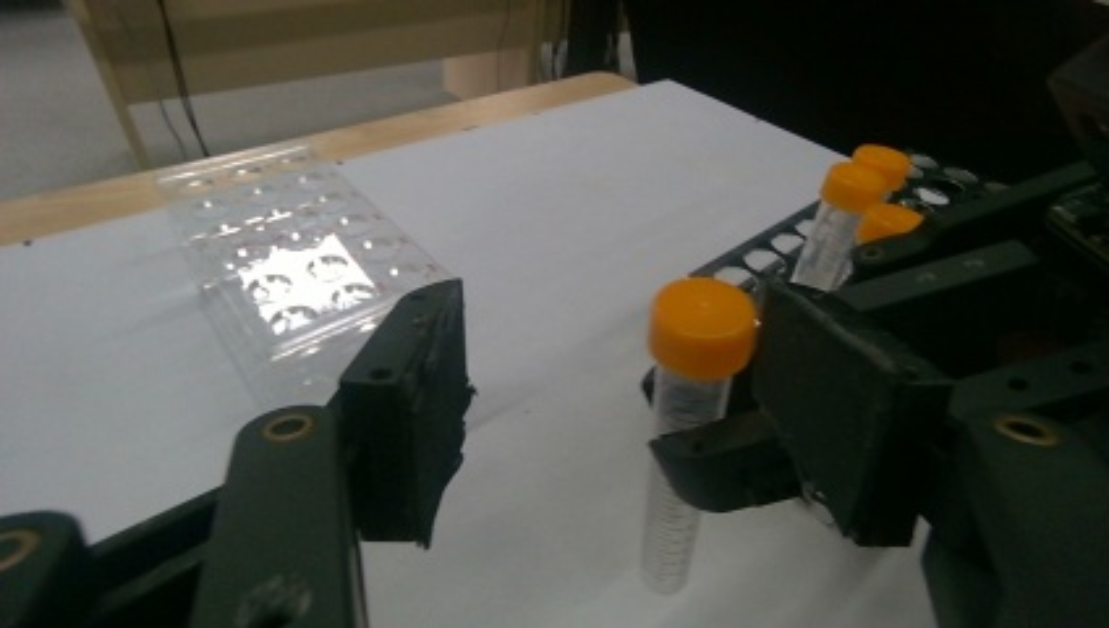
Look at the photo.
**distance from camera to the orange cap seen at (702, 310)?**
11.3 centimetres

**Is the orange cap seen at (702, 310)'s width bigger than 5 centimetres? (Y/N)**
N

